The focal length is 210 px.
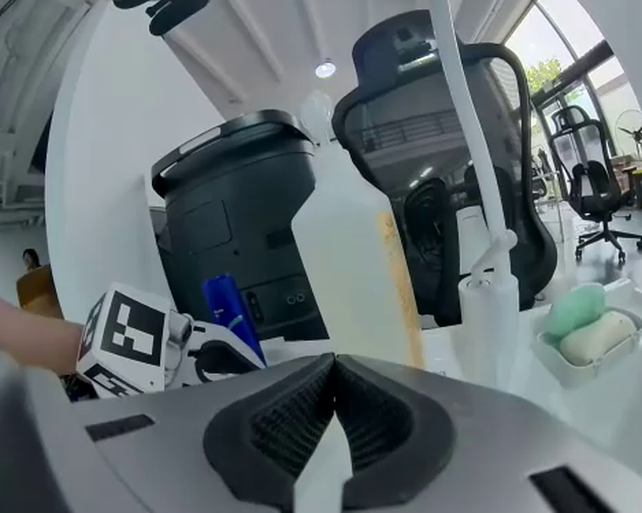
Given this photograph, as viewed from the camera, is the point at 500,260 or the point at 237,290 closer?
the point at 500,260

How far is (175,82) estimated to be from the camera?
68.21 inches

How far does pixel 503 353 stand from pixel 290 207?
49.7cm

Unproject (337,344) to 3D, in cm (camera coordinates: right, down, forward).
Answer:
(1.3, 7.3, 16.6)

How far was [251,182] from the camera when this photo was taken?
0.516m

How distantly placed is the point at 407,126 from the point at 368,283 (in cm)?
48.4

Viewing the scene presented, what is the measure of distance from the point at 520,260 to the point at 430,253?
257 millimetres

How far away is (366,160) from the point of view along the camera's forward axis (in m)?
0.517

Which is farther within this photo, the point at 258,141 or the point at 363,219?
the point at 258,141

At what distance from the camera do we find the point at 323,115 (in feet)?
0.508

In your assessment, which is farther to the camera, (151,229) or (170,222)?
(170,222)

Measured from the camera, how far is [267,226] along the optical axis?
519 mm

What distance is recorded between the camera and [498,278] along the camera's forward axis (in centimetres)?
14.2

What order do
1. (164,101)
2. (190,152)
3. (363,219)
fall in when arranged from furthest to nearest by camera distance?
(164,101) > (190,152) > (363,219)

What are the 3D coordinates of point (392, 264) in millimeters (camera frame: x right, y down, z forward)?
(48, 6, 135)

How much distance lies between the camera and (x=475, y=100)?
1.105ft

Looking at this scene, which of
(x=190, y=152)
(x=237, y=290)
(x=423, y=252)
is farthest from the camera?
(x=423, y=252)

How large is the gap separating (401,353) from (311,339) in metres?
0.430

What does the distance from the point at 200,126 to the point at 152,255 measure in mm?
2523

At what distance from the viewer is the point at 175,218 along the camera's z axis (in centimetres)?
56.3

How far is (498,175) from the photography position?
398 mm

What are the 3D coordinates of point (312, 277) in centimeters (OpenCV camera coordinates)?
(-0.6, 1.6, 15.9)

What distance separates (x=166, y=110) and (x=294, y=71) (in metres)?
4.635
